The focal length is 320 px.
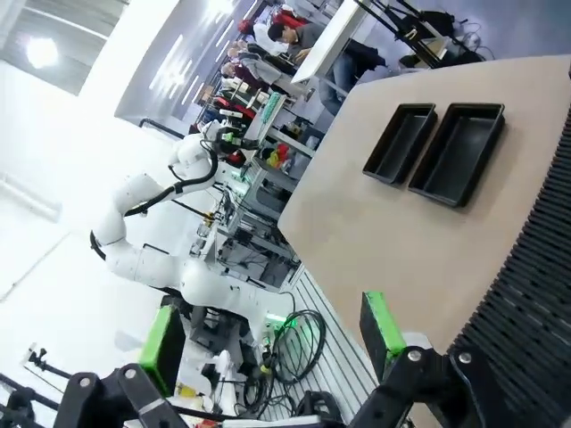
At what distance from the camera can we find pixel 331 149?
1032 millimetres

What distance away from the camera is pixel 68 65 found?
3117 mm

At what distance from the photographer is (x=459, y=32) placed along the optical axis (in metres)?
2.012

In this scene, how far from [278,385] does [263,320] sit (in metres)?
0.223

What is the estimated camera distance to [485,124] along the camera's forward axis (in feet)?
1.516

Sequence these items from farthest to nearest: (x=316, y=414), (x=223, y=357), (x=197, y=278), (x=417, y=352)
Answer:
1. (x=223, y=357)
2. (x=197, y=278)
3. (x=316, y=414)
4. (x=417, y=352)

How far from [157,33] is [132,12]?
0.450 metres

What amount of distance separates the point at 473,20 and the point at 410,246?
2.471 metres

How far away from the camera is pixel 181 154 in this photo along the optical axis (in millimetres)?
1063

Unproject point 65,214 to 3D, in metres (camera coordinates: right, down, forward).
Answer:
(-2.950, -0.078, 3.630)

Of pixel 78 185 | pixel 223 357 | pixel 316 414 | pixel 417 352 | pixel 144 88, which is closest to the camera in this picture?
pixel 417 352

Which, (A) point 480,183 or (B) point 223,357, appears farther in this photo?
(B) point 223,357

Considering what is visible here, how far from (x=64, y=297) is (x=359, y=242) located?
3255 mm

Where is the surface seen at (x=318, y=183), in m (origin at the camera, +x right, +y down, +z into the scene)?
(0.100, -0.116, 1.009)

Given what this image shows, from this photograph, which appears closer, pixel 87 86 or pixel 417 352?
pixel 417 352

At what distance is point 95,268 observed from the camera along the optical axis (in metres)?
3.410

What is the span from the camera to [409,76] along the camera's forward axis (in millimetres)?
772

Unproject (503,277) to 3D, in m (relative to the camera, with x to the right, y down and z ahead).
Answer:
(0.257, 0.068, 0.319)

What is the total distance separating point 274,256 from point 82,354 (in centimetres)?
215.5

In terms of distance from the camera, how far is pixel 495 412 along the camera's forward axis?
6.5cm

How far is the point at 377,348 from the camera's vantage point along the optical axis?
4.29 inches

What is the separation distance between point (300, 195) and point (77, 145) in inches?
145.89

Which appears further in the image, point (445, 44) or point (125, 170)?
point (125, 170)
